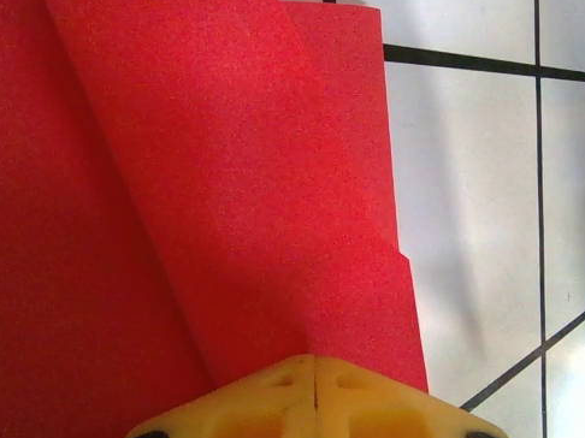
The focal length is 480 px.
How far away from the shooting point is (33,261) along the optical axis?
0.210ft

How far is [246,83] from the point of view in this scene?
0.255 ft

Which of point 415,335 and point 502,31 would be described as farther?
point 502,31

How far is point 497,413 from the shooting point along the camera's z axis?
0.15 meters

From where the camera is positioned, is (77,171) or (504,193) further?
(504,193)

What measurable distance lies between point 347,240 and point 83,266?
0.161 feet

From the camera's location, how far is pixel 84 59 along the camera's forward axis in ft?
0.20

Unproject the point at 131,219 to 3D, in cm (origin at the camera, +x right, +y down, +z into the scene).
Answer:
(-2.4, 0.0, 7.2)

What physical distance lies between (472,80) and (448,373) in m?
0.08

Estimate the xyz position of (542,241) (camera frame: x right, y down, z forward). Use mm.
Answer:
(90, 8, 169)

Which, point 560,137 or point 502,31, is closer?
point 502,31

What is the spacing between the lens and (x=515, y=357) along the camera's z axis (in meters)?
0.16

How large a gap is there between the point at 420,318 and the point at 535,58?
101mm

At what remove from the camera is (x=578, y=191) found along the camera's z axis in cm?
19.0

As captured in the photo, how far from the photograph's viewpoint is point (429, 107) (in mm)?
120

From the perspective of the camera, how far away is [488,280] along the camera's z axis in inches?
5.71

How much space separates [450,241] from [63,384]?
0.10 meters

